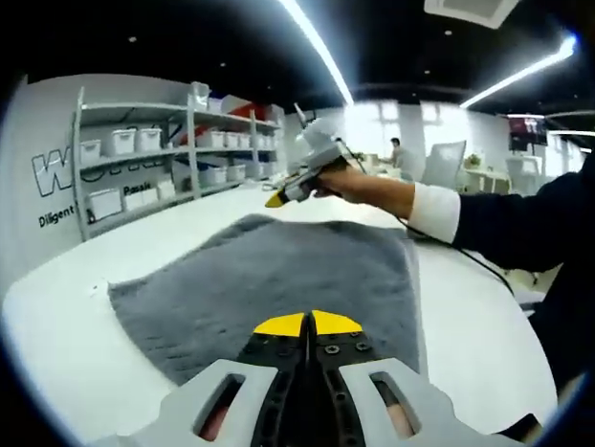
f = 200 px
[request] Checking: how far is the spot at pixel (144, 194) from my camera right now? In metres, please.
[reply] 1.84
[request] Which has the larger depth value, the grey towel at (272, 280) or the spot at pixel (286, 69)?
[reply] spot at pixel (286, 69)
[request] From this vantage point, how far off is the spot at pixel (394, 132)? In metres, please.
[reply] 5.11
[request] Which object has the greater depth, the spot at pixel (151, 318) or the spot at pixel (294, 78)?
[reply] spot at pixel (294, 78)
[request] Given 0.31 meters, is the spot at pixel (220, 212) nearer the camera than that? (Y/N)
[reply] N
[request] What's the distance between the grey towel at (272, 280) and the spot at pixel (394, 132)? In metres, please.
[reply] 6.31
